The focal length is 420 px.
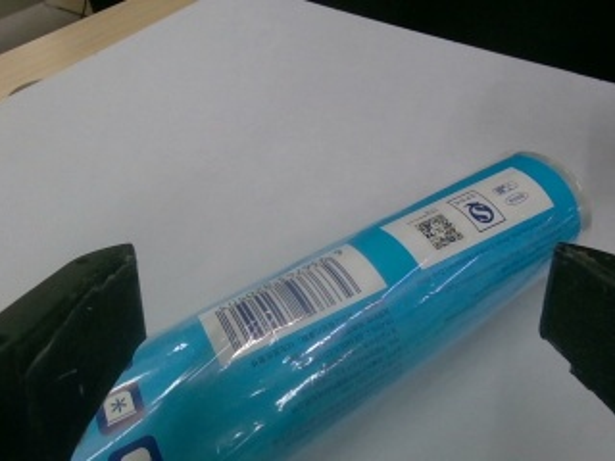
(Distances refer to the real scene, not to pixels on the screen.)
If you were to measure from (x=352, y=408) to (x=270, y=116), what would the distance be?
21.6 cm

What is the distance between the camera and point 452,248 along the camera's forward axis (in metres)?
0.156

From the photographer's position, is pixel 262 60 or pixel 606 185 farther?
pixel 262 60

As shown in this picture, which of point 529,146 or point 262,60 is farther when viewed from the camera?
point 262,60

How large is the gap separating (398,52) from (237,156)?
0.654 ft

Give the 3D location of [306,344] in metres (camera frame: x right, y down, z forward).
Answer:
(0.000, 0.036, 0.130)

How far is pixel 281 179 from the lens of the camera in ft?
0.847

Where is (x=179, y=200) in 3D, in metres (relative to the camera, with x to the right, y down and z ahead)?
(-0.074, -0.017, 0.240)

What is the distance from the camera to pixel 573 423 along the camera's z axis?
17.5cm

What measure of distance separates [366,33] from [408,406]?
0.341 metres

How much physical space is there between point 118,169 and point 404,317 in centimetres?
19.7

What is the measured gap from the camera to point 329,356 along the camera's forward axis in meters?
0.131

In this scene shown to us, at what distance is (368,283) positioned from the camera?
0.469 feet

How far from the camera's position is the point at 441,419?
0.172m

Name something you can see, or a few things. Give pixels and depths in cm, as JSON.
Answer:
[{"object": "roll", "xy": [344, 317], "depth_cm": 13.6}]

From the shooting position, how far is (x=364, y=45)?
0.379 metres

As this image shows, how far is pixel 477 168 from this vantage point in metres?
0.278
